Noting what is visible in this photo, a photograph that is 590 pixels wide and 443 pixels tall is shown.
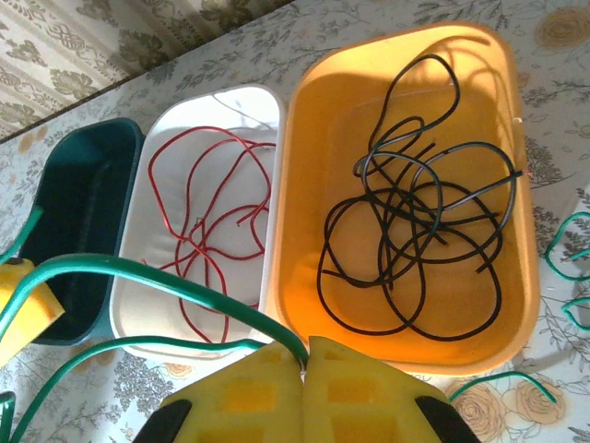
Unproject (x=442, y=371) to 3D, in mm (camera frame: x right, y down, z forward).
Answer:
(81, 85, 201)

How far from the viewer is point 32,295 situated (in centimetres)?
15.0

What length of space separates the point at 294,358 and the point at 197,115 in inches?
13.31

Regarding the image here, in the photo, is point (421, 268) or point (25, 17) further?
point (25, 17)

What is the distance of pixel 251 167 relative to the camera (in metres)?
0.38

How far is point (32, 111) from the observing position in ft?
1.96

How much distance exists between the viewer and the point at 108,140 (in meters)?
0.44

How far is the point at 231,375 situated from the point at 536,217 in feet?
0.88

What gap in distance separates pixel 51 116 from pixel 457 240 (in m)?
0.67

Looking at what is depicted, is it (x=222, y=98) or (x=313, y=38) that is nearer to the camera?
(x=222, y=98)

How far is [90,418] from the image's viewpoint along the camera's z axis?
0.38 metres

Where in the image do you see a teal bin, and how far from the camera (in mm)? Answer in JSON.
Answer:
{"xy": [82, 204], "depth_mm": 466}

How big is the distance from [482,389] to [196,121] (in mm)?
346

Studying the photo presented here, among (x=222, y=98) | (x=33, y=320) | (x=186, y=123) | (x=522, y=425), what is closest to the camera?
(x=33, y=320)

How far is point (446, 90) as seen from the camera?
0.31m

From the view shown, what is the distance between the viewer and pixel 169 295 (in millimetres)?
364

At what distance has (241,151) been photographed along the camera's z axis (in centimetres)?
38.9

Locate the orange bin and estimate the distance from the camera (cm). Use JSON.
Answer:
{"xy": [313, 175], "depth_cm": 31.7}

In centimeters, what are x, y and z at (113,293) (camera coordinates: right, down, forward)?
(-16.6, 6.6, 32.4)

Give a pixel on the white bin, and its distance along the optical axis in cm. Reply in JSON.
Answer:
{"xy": [258, 111], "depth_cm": 35.2}
